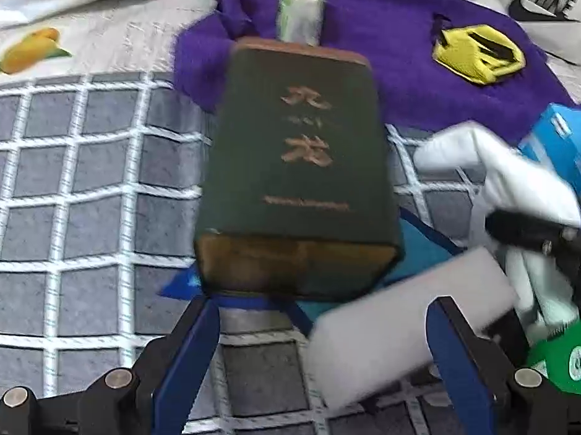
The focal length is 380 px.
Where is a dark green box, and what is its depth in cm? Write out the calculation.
Position in the image: (295, 172)
Opposite edges: (205, 162), (391, 181)
Size in pixels = sqrt((391 - 205)^2 + (181 - 162)^2) = 187 px
Physical size: about 7.4 cm
Depth = focal length * physical size / size in pixels = 380 * 7.4 / 187 = 15.0 cm
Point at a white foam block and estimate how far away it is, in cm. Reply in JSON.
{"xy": [409, 326], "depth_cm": 12.4}
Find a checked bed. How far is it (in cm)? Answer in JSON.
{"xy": [20, 209], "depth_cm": 16.3}
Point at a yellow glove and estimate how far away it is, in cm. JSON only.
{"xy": [481, 54], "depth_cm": 33.1}
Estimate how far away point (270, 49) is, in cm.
18.5
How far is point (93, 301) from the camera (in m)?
0.149
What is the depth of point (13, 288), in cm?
14.1
